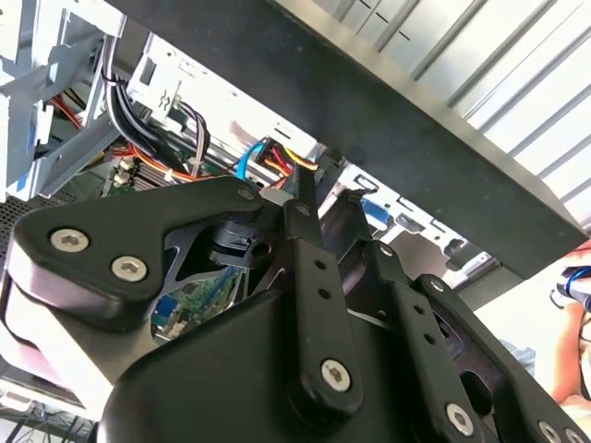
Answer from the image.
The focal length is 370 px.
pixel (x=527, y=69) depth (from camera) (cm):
29.2
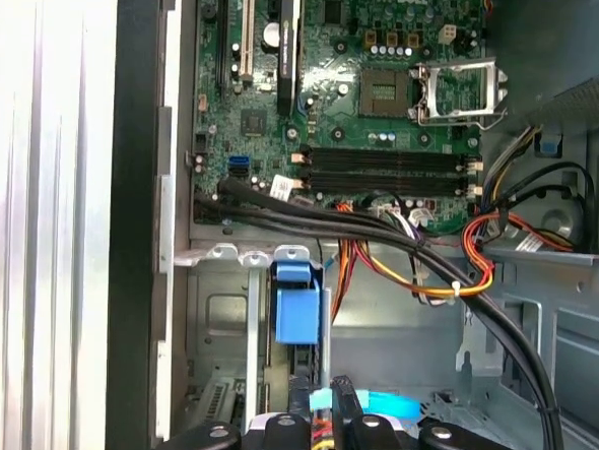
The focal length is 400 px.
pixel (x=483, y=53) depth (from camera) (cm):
35.0
